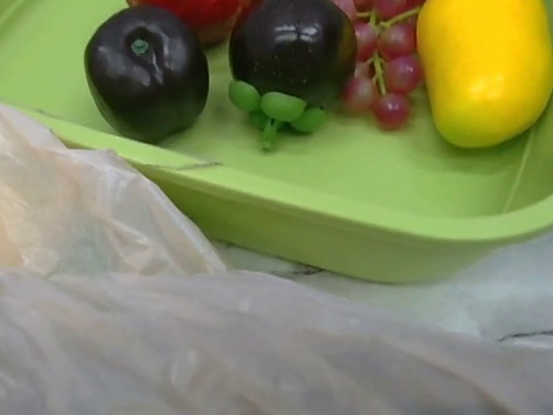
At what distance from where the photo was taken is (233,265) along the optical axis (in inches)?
9.89

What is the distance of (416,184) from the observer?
11.08 inches

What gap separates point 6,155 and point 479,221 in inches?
6.69

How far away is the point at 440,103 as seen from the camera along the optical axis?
0.274m

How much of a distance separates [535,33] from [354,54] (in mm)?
84

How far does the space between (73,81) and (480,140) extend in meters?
0.233

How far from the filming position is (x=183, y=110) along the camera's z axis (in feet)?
0.891

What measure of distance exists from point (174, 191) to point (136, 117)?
68mm

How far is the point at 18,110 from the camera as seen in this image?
20.3 centimetres

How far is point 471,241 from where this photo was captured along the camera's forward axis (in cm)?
17.2

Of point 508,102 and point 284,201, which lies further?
point 508,102

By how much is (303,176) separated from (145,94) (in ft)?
0.294

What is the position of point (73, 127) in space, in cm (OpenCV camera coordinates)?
(-7.8, -3.1, 20.2)

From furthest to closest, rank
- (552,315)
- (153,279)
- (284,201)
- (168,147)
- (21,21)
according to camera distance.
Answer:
(21,21) → (168,147) → (552,315) → (153,279) → (284,201)

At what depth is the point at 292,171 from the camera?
11.27 inches

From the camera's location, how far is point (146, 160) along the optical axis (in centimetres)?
19.1

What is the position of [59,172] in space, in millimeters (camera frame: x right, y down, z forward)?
(-82, -13, 198)

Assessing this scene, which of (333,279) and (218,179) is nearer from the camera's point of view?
(218,179)

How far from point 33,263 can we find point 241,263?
94 millimetres

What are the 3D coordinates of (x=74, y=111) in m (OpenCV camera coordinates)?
(-0.119, -0.056, 0.312)

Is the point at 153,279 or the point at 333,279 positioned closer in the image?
the point at 153,279

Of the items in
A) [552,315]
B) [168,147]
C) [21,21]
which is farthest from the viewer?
[21,21]

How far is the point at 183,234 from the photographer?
0.207 meters
